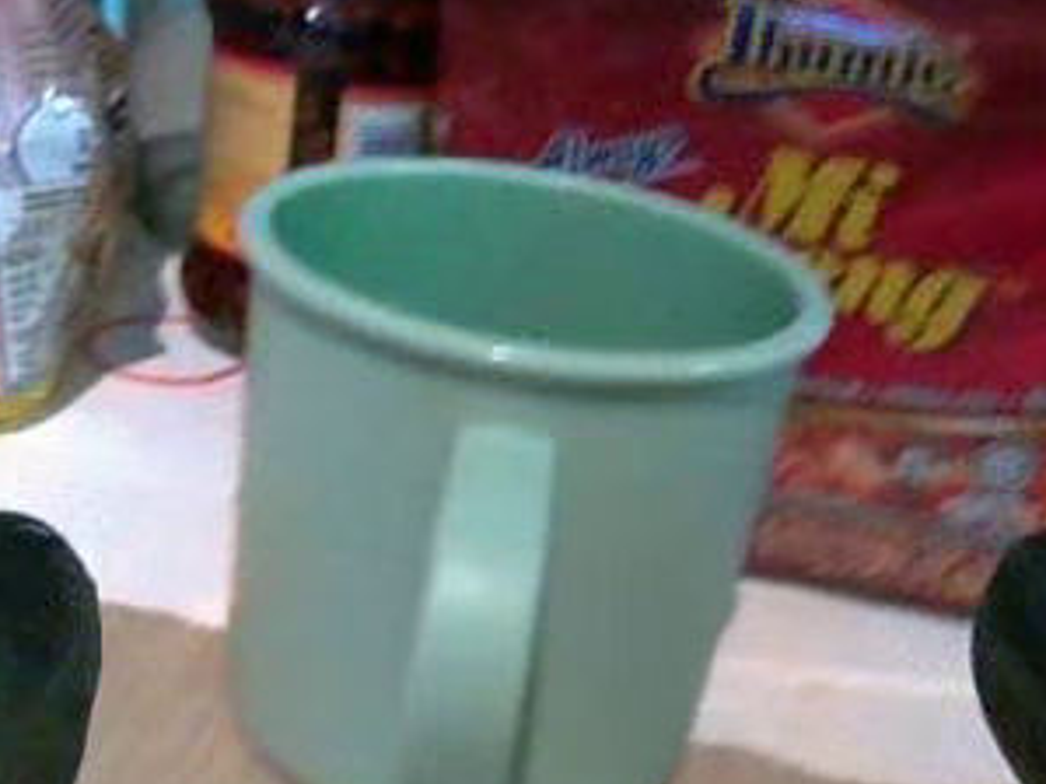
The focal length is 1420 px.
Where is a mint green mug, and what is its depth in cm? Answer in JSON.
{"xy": [526, 372], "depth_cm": 16.7}
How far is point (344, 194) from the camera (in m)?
0.223
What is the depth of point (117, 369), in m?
0.334
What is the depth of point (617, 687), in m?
0.195
